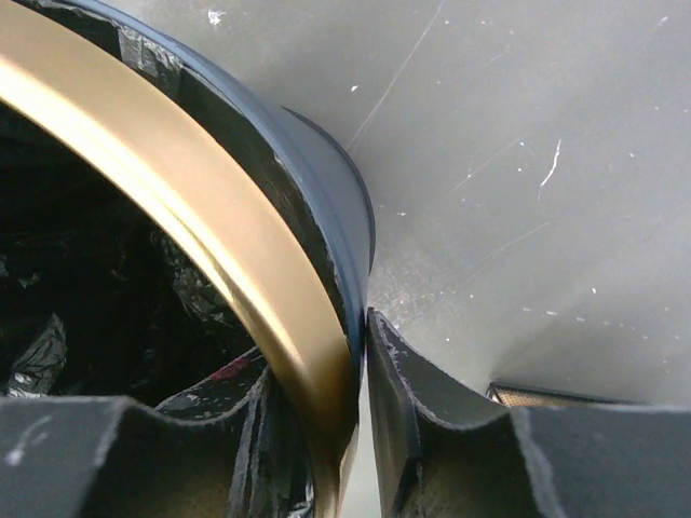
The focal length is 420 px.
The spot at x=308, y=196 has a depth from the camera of 11.4 centimeters.
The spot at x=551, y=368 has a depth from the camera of 39.8 centimeters.
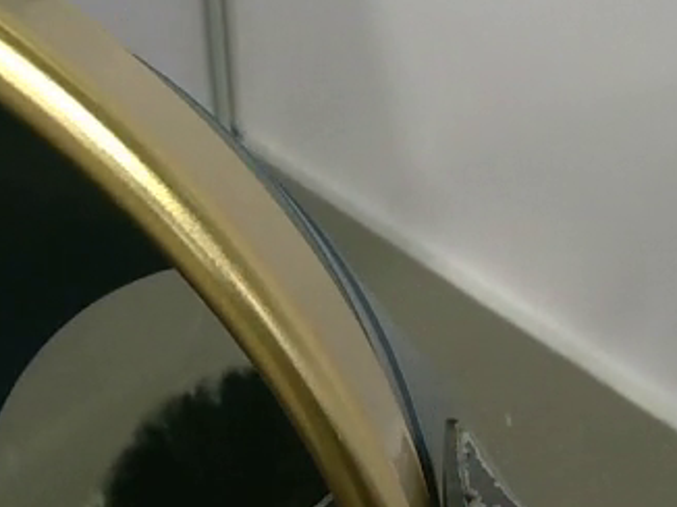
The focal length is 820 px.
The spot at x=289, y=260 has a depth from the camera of 9.3 centimeters.
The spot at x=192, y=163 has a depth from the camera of 8.8 centimeters.
